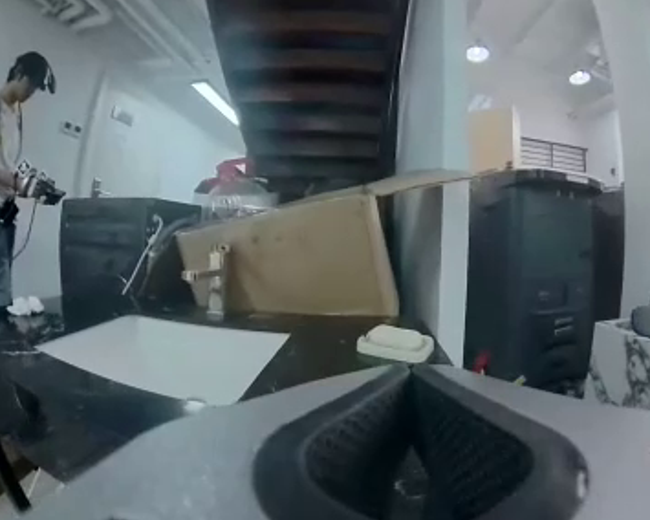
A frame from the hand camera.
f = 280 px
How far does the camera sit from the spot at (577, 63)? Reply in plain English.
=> From the viewpoint of this photo, the spot at (577, 63) is 2474mm away.
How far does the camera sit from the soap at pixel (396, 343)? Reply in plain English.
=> From the viewpoint of this photo, the soap at pixel (396, 343) is 456mm away.
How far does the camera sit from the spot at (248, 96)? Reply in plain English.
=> From the viewpoint of this photo, the spot at (248, 96) is 2060mm away.
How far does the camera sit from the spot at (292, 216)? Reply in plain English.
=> From the viewpoint of this photo, the spot at (292, 216) is 657mm away.
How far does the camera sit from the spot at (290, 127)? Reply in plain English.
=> From the viewpoint of this photo, the spot at (290, 127) is 2269mm away.
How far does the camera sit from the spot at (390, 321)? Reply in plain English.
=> From the viewpoint of this photo, the spot at (390, 321) is 644mm away.
